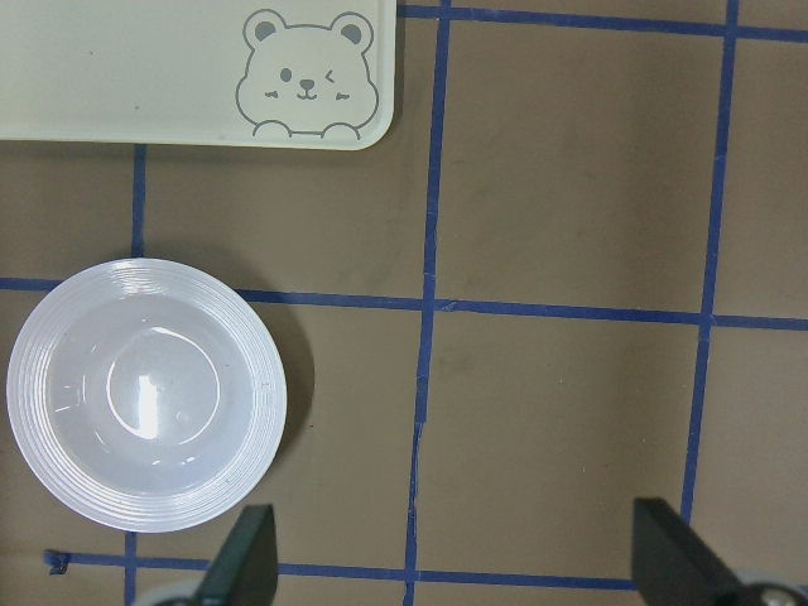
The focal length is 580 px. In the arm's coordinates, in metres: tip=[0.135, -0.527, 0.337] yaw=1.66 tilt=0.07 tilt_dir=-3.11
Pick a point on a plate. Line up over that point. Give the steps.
Plate: pixel (145, 395)
Going straight down, the gripper lands at: (421, 362)
Offset right in the picture ≈ -0.234 m
Offset up in the picture ≈ -0.024 m
Picture right, in the arm's axes = (cos(yaw), sin(yaw)) = (cos(1.66), sin(1.66)) = (-0.089, 0.996)
Picture up, in the arm's axes = (-sin(yaw), cos(yaw)) = (-0.996, -0.089)
Move = offset right × picture right + offset up × picture up = -0.234 × (-0.089, 0.996) + (-0.024) × (-0.996, -0.089) = (0.045, -0.231) m
Goal = tip + move = (0.135, -0.527) + (0.045, -0.231) = (0.180, -0.758) m
Length of the move = √(0.045² + (-0.231)²) = 0.235 m
Already lined up (within 0.02 m)? 0.235 ≥ 0.02, so no
